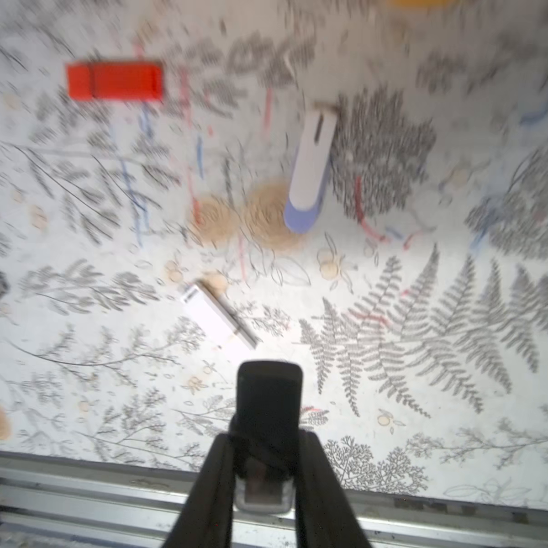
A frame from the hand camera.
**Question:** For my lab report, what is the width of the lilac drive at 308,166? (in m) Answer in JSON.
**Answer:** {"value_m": 0.018}

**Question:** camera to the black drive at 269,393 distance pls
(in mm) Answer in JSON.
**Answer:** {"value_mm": 85}

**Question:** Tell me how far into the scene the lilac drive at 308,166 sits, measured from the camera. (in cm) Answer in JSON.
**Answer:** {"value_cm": 16.2}

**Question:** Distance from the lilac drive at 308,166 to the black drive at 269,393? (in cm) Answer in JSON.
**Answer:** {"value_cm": 11.6}

